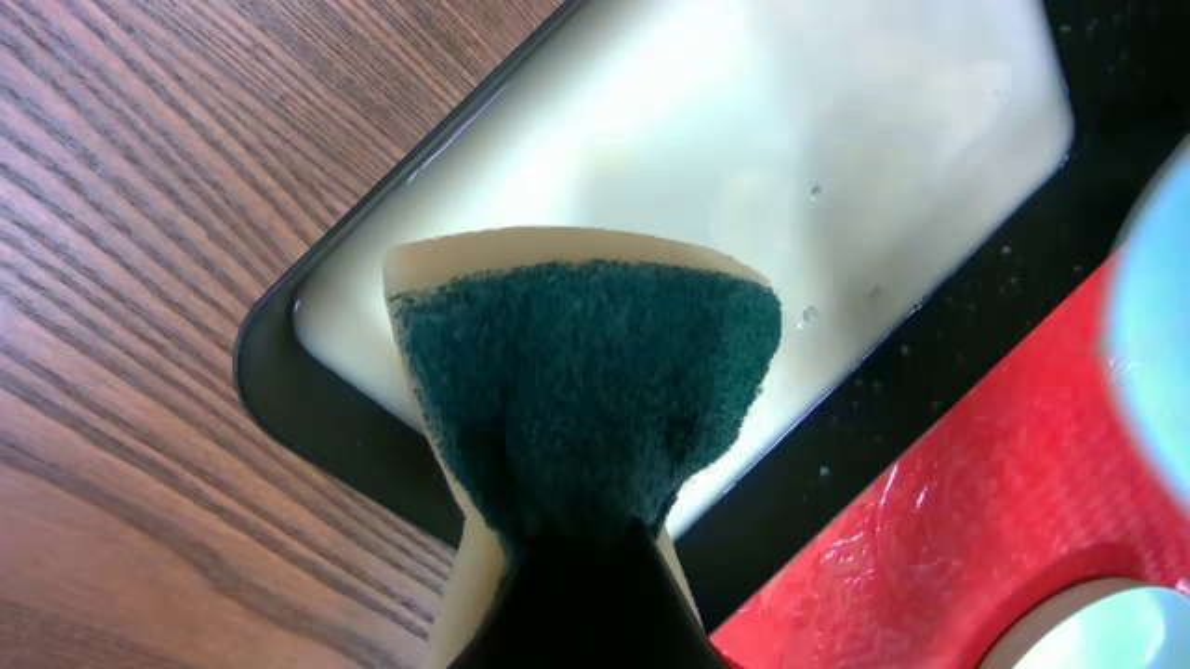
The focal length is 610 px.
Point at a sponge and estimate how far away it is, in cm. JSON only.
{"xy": [588, 363], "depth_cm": 8.3}
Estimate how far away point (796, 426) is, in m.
0.240
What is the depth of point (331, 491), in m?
0.193
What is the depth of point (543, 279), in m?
0.082
